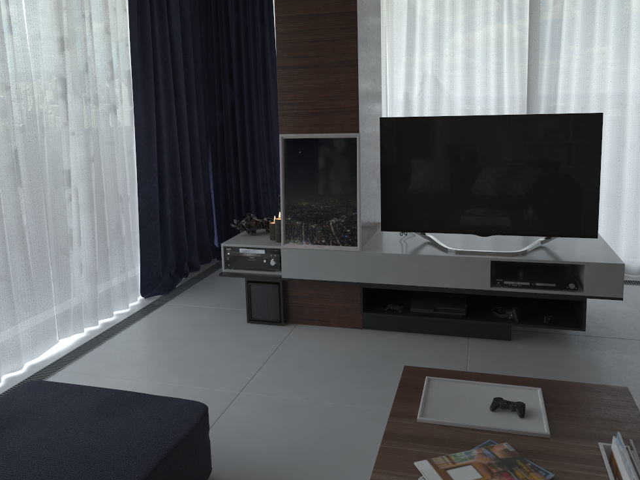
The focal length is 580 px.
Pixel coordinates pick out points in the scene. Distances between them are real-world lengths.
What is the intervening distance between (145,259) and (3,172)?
4.68 ft

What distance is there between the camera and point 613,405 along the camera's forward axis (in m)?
2.01

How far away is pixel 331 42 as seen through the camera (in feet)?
10.7

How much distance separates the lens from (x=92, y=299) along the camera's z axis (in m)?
3.71

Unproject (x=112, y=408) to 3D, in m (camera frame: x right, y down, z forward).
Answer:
(-0.75, 0.61, 2.16)

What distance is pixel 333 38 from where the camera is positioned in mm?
3242

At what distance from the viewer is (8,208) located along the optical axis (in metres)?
3.03

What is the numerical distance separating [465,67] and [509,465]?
348cm

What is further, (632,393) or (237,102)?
(237,102)

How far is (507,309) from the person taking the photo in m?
3.45

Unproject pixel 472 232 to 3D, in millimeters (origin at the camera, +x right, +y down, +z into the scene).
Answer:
(907, -46, 3433)

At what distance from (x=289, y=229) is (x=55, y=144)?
4.77ft

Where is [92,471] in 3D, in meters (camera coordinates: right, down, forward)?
(-0.67, 0.68, 1.77)

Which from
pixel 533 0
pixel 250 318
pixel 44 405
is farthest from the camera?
pixel 533 0

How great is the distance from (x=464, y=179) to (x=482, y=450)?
6.33ft

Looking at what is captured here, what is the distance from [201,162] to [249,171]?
0.42 m

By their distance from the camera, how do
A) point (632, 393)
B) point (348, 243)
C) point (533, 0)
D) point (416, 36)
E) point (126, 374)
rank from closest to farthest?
point (632, 393) < point (126, 374) < point (348, 243) < point (533, 0) < point (416, 36)

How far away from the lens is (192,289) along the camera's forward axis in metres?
4.48

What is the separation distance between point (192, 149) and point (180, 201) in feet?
1.68

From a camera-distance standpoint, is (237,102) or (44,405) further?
(237,102)

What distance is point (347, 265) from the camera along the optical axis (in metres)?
3.48

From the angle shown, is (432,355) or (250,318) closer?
(432,355)

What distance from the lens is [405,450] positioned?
1790mm
